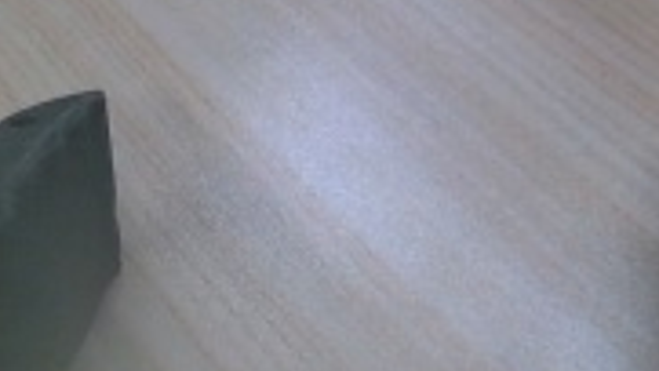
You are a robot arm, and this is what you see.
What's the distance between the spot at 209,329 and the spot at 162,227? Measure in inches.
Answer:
0.6in
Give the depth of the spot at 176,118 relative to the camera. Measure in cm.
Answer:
12.2cm
